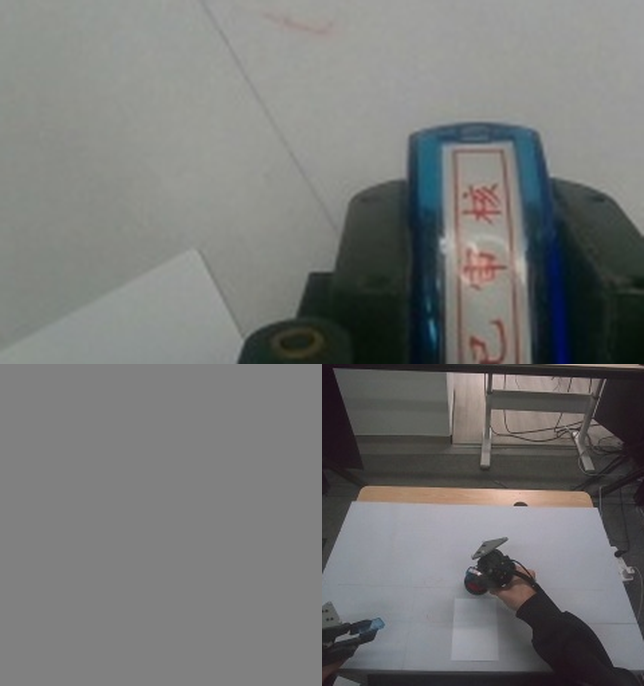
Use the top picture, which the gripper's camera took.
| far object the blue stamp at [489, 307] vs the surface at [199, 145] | The surface at [199, 145] |
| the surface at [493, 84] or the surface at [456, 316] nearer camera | The surface at [456, 316] |
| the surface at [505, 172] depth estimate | 8.3 cm |
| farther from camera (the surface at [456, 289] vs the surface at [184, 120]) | The surface at [184, 120] |
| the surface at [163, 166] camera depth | 16.9 cm |
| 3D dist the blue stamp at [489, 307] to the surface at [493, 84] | 10.3 cm |
